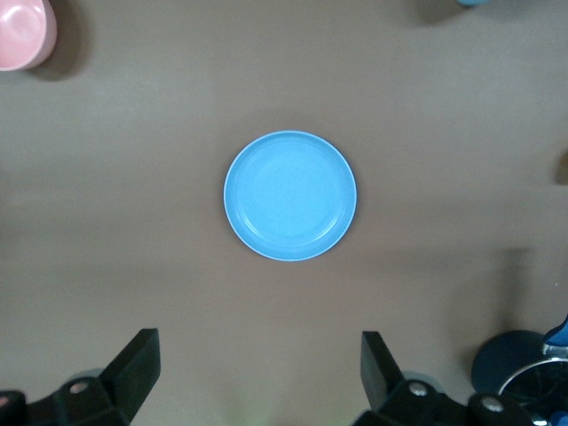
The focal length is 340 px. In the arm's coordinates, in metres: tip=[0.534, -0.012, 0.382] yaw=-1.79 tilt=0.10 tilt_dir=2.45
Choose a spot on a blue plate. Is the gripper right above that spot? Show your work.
Blue plate: at (290, 191)
Going straight down, the gripper lands at: (287, 203)
Gap right in the picture ≈ 0.005 m
Gap up in the picture ≈ 0.020 m
Picture right, in the arm's axes = (cos(yaw), sin(yaw)) = (cos(-1.79), sin(-1.79)) = (-0.217, -0.976)
Picture up, in the arm's axes = (-sin(yaw), cos(yaw)) = (0.976, -0.217)
Move = gap right × picture right + gap up × picture up = 0.005 × (-0.217, -0.976) + 0.020 × (0.976, -0.217) = (0.018, -0.009) m
Goal = tip + move = (0.534, -0.012) + (0.018, -0.009) = (0.552, -0.021) m
Length of the move = √(0.018² + (-0.009)²) = 0.02012 m
Lined up (within 0.02 m)? 0.02012 ≥ 0.02, so no
